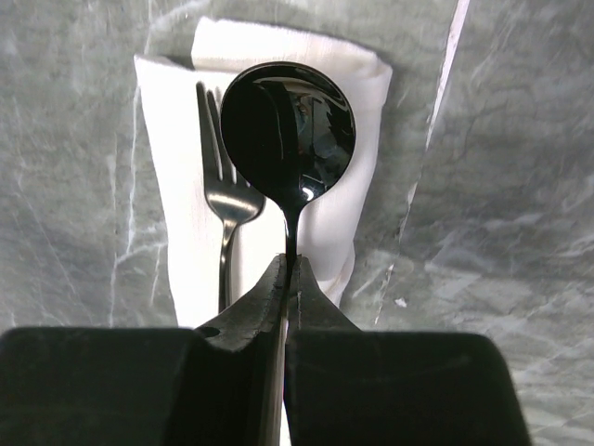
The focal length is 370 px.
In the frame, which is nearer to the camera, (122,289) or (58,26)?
(58,26)

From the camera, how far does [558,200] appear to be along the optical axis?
0.406 ft

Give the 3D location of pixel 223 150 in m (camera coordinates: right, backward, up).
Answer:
(-0.031, -0.140, 0.027)

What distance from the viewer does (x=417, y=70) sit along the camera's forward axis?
0.12m

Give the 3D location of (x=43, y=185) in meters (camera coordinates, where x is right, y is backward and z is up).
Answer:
(-0.155, -0.215, 0.021)

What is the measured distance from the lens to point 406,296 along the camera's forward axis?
167 millimetres

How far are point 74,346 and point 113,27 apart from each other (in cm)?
15.4

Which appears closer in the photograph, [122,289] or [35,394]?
[35,394]

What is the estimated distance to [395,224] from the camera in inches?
5.90

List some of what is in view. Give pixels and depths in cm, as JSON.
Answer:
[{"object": "fork", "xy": [225, 200], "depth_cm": 15.5}, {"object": "case", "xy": [186, 232], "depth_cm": 17.1}, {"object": "spoon", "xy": [288, 125], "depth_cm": 11.0}]

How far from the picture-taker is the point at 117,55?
152 millimetres

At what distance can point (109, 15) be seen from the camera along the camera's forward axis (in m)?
0.14

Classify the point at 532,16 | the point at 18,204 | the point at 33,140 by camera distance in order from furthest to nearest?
the point at 18,204, the point at 33,140, the point at 532,16

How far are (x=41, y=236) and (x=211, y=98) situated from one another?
19.8 cm

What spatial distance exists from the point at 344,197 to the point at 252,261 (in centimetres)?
5.7

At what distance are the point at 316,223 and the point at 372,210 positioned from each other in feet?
0.08

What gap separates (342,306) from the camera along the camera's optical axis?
0.602 ft

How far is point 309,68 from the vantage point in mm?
105
